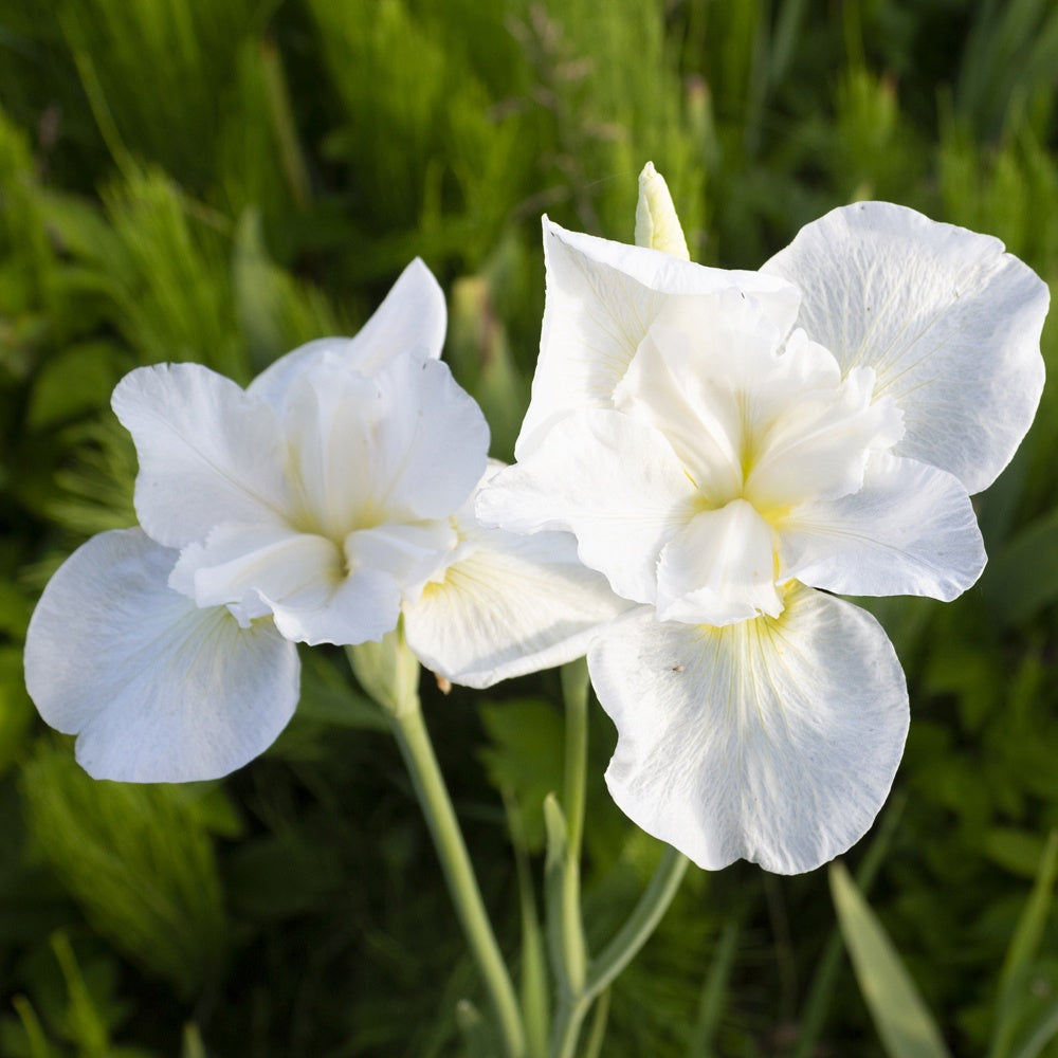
- How far apart, point to point, are the green flower stem near (x=570, y=842) and the pale green bud sheath near (x=658, y=216)?
1. 5.7 centimeters
2. 11.8 centimeters
- 2
- How far apart, point to point, are the point at (x=603, y=661) and the point at (x=669, y=660)?
- 1.2 centimeters.
- How far apart, point to point, are the white petal near (x=753, y=729) and the iris sibirica flower near (x=768, y=502)?
1. 7.9 centimeters
2. 2.0 centimeters
3. 3.9 centimeters
- 3
- How far apart, point to point, are the point at (x=418, y=541) and the point at (x=838, y=669)?
1. 7.1 centimeters
2. 3.6 centimeters
3. 13.8 centimeters
- 1
- In this picture, how far from the camera is the green flower stem near (x=570, y=842)?
1. 53.1 centimeters
2. 31.5 centimeters
- 2
